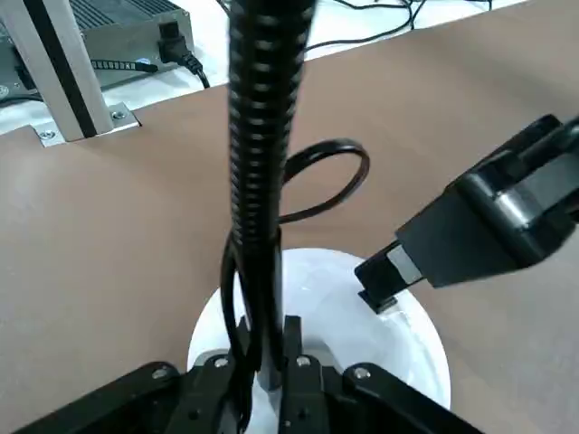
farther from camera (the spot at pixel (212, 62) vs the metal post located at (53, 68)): the spot at pixel (212, 62)
